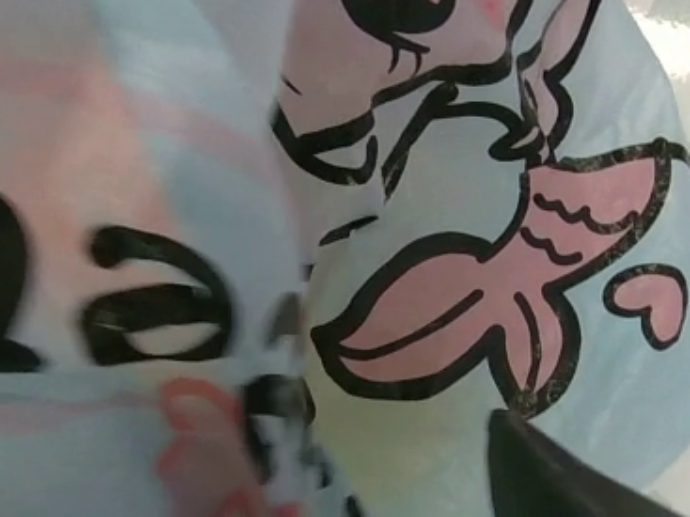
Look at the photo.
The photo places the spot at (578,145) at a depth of 205 mm.
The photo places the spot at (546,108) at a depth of 201 mm.
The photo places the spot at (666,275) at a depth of 216 mm.
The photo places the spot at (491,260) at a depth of 201 mm.
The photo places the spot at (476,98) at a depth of 195 mm.
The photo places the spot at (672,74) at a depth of 217 mm.
